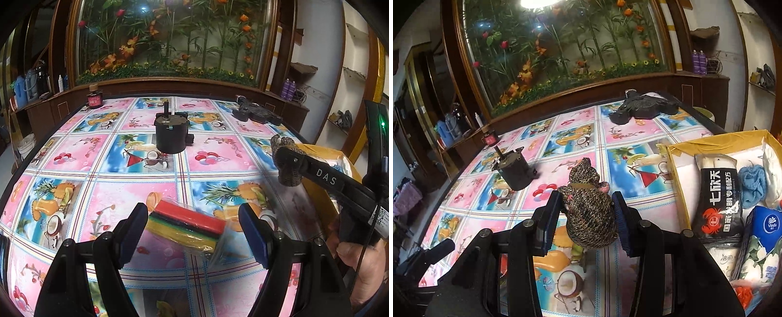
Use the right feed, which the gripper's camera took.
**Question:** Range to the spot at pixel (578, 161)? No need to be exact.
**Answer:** 11 in

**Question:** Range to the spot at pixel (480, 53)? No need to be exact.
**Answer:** 36 in

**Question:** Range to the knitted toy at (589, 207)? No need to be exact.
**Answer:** 4 in

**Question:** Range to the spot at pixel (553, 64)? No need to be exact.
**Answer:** 41 in

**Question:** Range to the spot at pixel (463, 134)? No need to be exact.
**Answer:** 48 in

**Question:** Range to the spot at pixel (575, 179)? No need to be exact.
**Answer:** 5 in

